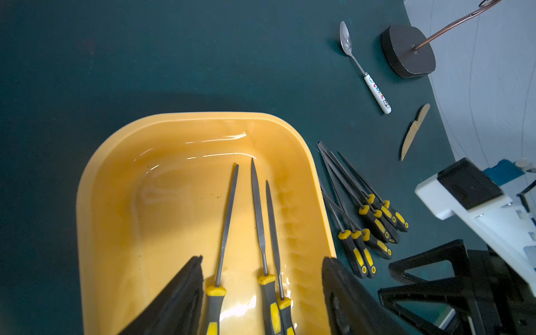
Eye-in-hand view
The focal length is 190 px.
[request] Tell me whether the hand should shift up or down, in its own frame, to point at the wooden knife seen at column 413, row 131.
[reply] Down.
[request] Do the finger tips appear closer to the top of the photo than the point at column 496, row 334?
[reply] Yep.
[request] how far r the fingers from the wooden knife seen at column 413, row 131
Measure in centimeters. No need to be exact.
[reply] 45 centimeters.
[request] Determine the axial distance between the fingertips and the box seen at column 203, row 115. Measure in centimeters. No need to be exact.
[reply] 8 centimeters.
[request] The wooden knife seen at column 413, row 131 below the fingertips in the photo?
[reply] Nope.
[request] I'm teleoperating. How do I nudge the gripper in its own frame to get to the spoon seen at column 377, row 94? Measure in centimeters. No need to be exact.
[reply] 21 centimeters to the right / 4 centimeters up / 31 centimeters forward.
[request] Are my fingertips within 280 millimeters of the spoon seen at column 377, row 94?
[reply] Nope.
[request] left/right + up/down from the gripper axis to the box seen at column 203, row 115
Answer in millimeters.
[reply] 47 millimeters to the left / 54 millimeters up.
